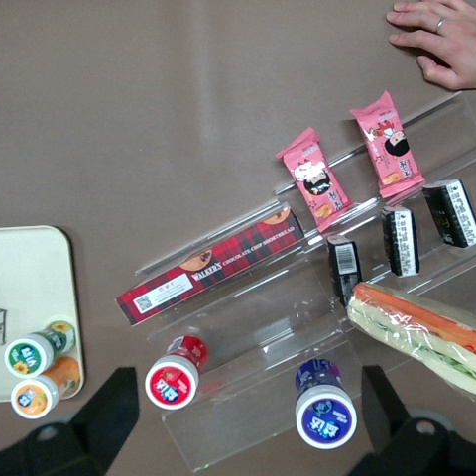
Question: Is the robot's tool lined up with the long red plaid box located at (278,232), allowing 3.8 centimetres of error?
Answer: yes

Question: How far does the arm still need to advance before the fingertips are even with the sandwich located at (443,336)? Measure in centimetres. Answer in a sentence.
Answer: Measured along the approach axis, the fingertips are short of the sandwich located at (443,336) by 18.2 centimetres.

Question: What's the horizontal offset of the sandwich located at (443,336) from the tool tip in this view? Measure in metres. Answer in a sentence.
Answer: The horizontal offset in the image from the tool tip to the sandwich located at (443,336) is 0.159 metres right.

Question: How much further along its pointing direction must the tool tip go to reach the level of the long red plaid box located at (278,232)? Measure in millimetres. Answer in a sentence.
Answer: The axial distance from the jaws to the long red plaid box located at (278,232) is 301 millimetres.

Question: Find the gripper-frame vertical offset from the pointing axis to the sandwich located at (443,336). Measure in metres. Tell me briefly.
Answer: Go 0.059 metres down.

